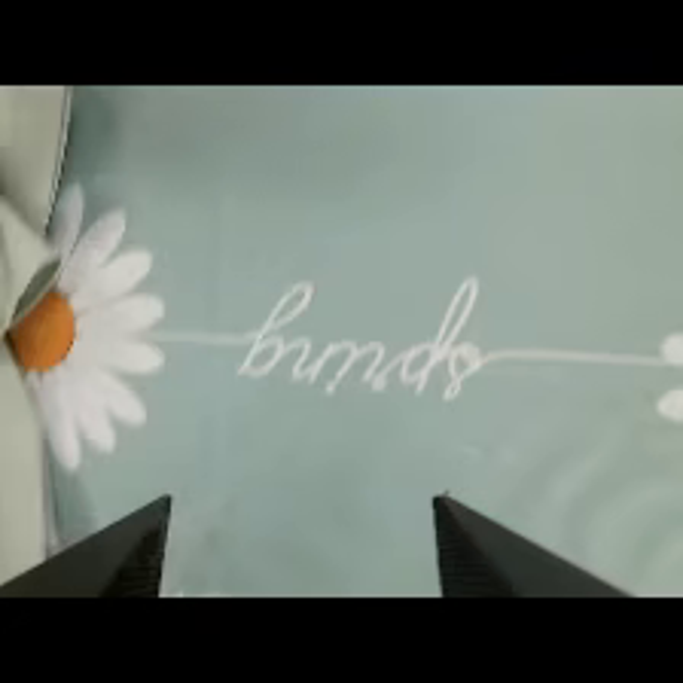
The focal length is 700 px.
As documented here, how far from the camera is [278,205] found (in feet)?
0.944

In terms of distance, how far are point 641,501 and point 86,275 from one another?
24.8 cm

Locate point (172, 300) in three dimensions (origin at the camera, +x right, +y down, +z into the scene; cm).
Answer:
(-5.4, -3.5, 30.2)

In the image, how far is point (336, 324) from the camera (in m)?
0.288

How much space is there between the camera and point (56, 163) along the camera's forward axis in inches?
11.96

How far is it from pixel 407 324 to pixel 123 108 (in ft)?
0.495

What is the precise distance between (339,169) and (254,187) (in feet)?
0.118

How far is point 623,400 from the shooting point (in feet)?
0.882

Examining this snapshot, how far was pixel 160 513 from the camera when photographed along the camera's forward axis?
0.181 meters

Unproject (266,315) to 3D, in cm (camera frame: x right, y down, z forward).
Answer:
(-1.2, -2.7, 29.4)

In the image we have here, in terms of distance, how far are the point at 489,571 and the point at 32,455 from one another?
23.3 cm

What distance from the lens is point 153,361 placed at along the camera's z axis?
0.307 m

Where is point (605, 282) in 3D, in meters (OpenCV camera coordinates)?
(0.117, -0.037, 0.265)

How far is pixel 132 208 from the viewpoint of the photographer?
301mm

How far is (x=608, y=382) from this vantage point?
0.269m

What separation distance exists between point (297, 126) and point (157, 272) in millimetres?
85

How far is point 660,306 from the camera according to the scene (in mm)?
262

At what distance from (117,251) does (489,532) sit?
0.207 metres
